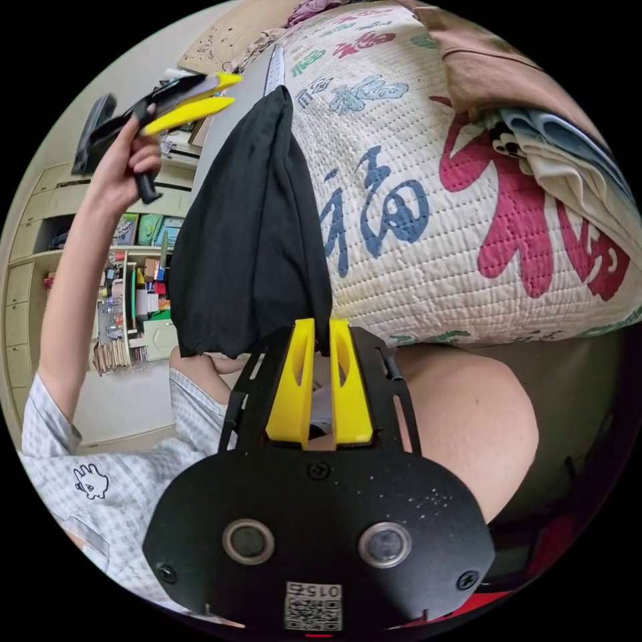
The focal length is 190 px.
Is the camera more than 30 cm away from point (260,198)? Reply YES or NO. NO
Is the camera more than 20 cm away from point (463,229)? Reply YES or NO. NO
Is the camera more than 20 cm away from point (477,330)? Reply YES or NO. NO
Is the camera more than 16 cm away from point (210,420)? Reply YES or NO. YES
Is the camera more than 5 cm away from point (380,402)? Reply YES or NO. YES
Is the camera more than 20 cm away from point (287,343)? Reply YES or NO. NO
